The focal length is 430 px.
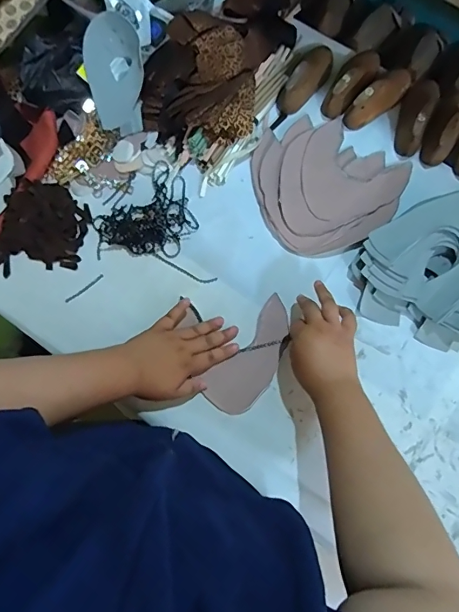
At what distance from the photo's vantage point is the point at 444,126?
2.152 feet

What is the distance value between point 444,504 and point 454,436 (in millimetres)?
91

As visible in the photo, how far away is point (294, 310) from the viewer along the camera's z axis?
0.64m

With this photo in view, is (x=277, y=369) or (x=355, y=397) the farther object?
(x=277, y=369)

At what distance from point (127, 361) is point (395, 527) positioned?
12.68 inches

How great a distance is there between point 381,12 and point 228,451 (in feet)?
2.65

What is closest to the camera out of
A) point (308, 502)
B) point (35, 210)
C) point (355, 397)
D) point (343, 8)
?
point (355, 397)

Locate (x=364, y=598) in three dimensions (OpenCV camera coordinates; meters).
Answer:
(0.112, 0.241, 0.357)

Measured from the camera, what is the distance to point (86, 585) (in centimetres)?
21.5

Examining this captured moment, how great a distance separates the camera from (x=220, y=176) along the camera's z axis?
0.69 meters

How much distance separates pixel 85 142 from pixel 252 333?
1.314 ft

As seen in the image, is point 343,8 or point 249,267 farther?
point 343,8

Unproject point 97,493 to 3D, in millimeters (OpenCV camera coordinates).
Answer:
(-82, 116, 268)

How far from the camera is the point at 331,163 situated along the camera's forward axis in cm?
68.9

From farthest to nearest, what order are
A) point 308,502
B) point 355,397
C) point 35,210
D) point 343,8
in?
point 343,8
point 35,210
point 308,502
point 355,397

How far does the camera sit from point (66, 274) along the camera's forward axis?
656 millimetres

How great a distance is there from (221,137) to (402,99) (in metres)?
0.31

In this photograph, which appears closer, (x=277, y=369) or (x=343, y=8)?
(x=277, y=369)

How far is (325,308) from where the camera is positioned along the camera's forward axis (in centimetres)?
55.6

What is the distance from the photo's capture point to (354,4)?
84.4 cm

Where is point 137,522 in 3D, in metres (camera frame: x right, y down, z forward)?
(-0.054, 0.128, 0.256)

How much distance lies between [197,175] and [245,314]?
0.24 meters

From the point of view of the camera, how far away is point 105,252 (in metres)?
0.66
